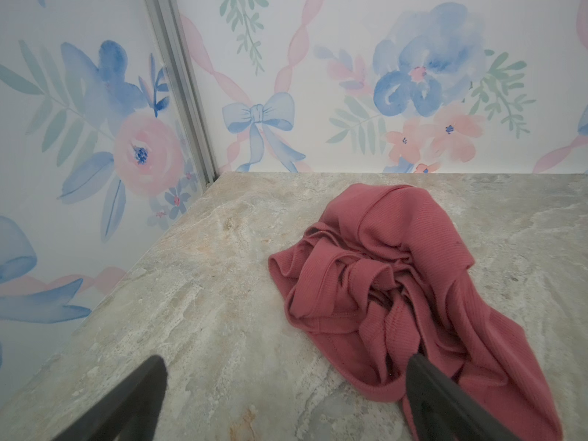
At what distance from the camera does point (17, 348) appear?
About 23.3 cm.
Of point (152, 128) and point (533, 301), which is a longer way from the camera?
Point (152, 128).
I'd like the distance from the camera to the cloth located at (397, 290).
About 19.2 cm.
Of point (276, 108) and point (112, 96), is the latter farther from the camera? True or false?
False.
